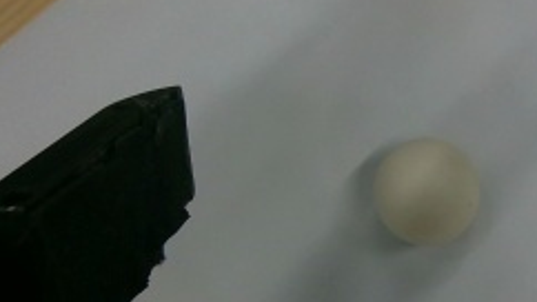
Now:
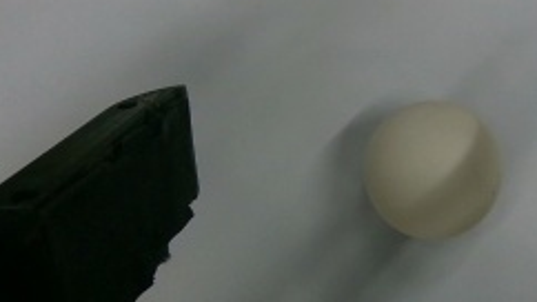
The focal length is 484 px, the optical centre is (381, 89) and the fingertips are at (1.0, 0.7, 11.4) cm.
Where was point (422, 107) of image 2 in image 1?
[417, 142]
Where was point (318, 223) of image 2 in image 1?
[336, 240]
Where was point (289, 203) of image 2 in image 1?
[313, 225]
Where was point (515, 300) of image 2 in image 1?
out of view
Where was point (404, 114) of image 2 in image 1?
[403, 148]
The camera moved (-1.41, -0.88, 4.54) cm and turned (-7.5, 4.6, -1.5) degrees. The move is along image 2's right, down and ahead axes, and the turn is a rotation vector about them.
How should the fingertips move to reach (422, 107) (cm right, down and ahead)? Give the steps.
Match in image 1: (417, 142)
Lens distortion: small
Without the rotation = (417, 142) rotated by (7.5, -4.6, 1.5) degrees = (377, 79)
Shift in x = 377 − 422 = -45 px
Pixels from centre = 377 − 381 = -4 px
Depth = (focal length × move right − pixels from centre × move ahead) / shift = (484 × (-1.41) − (-4) × 4.54) / (-45) = (-682.44 − (-18.16)) / (-45) = -664.28 / (-45) = 14.8 cm
Right of the camera = (x − centre x) × depth / focal length = (422 − 381) × 14.8 / 484 = 1.3 cm
Down from the camera = (y − centre y) × depth / focal length = (107 − 89) × 14.8 / 484 = 0.6 cm
Offset = (right, down, depth) − fingertips = (1.3, 0.6, 14.8) − (1.0, 0.7, 11.4) = (0.3, -0.1, 3.4) cm
If I closed now, would that point be between the fingertips? no
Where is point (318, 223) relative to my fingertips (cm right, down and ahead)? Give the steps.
Match in image 1: (336, 240)
Lens distortion: small
Without the rotation = (336, 240) rotated by (7.5, -4.6, 1.5) degrees = (295, 172)
Shift in y = 172 − 223 = -51 px
Pixels from centre = 172 − 89 = 83 px
Depth = (focal length × move down − pixels from centre × move ahead) / shift = (484 × (-0.88) − 83 × 4.54) / (-51) = (-425.92 − 376.82) / (-51) = -802.74 / (-51) = 15.7 cm
Right of the camera = (x − centre x) × depth / focal length = (318 − 381) × 15.7 / 484 = -2.0 cm
Down from the camera = (y − centre y) × depth / focal length = (223 − 89) × 15.7 / 484 = 4.3 cm
Offset = (right, down, depth) − fingertips = (-2.0, 4.3, 15.7) − (1.0, 0.7, 11.4) = (-3.0, 3.6, 4.3) cm
If I closed now, would that point be between the fingertips? no
